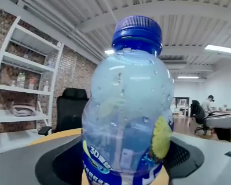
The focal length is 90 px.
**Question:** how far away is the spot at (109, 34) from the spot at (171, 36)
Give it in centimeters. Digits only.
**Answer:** 187

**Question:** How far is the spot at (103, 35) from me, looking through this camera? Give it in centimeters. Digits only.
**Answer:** 249

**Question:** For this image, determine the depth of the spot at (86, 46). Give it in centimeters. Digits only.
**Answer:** 249

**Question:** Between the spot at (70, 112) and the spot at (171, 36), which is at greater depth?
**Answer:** spot at (171, 36)

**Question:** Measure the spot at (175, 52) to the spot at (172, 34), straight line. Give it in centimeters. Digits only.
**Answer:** 68

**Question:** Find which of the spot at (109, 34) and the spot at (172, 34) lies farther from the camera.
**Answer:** spot at (109, 34)

